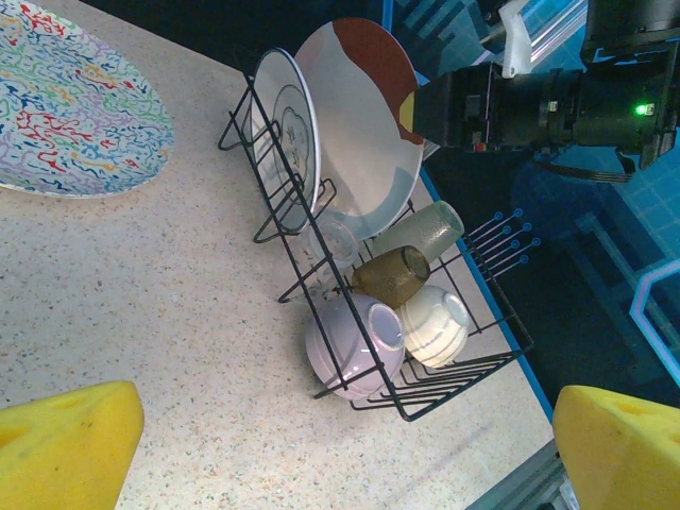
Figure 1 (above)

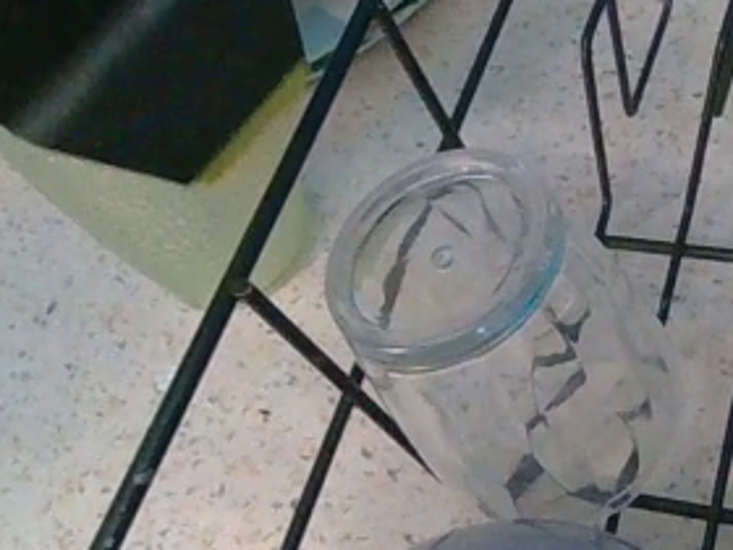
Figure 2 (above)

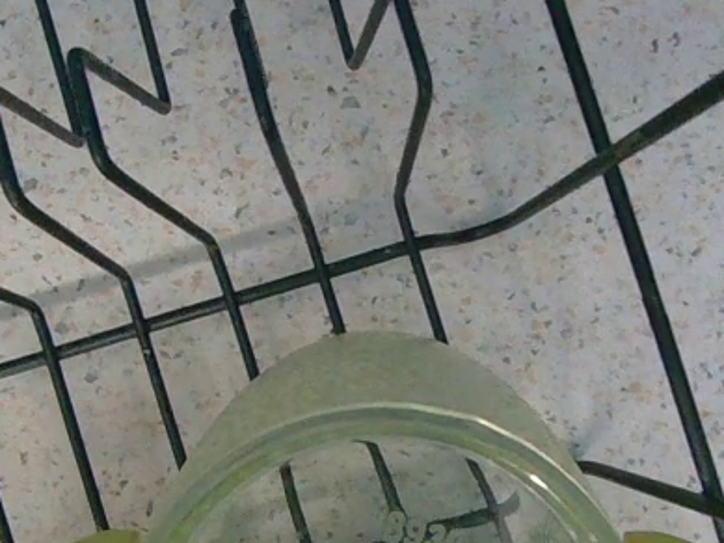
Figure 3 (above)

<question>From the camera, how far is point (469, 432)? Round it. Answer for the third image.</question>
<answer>3 inches</answer>
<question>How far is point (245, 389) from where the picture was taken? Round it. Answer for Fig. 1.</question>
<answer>15 inches</answer>
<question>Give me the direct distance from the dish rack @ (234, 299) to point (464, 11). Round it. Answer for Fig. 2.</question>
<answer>9 inches</answer>
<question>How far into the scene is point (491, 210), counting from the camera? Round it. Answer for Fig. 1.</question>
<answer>36 inches</answer>
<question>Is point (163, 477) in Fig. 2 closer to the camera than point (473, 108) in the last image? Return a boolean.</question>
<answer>False</answer>
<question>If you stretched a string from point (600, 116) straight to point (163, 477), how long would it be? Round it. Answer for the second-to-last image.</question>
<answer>8 inches</answer>
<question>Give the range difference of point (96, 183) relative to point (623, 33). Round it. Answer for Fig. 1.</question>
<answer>4 inches</answer>
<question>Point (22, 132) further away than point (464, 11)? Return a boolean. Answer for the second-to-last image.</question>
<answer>False</answer>
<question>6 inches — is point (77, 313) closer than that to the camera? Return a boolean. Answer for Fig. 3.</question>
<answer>False</answer>
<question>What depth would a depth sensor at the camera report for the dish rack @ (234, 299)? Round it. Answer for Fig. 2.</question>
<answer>9 inches</answer>
